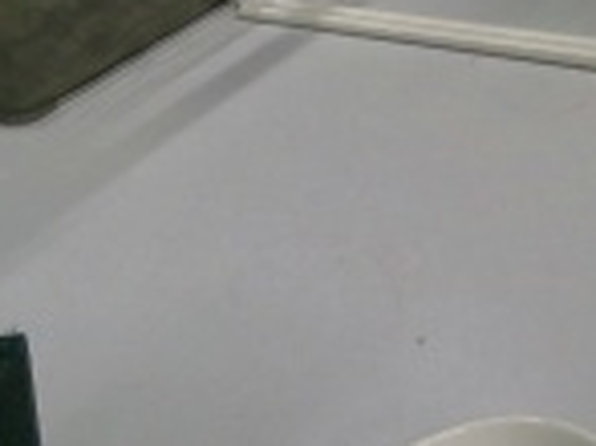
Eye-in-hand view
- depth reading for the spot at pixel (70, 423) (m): 0.179
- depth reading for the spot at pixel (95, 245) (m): 0.217
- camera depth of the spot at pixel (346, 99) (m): 0.269
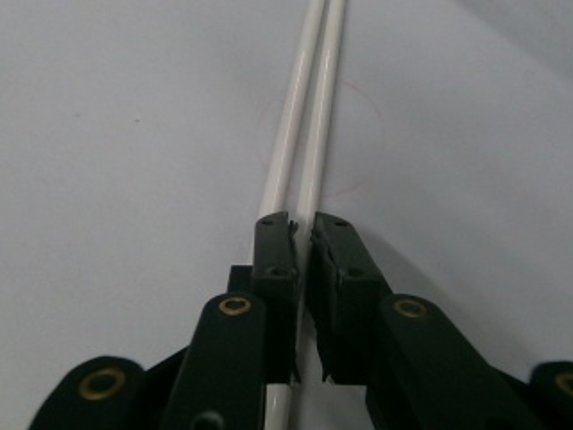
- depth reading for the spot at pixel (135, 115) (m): 0.127
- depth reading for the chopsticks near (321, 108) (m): 0.121
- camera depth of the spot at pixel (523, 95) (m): 0.117
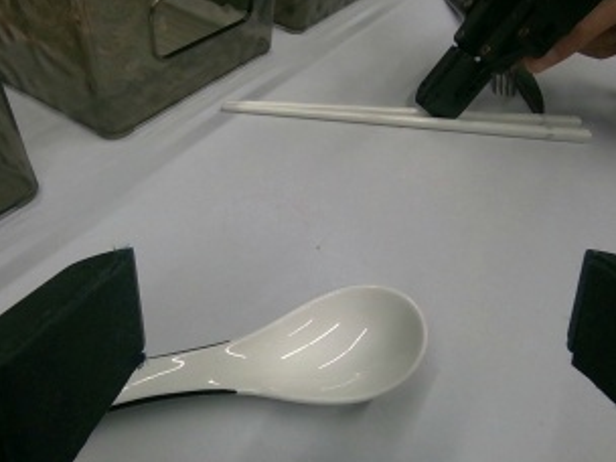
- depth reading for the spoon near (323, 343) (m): 0.166
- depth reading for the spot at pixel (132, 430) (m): 0.140
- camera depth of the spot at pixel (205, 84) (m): 0.275
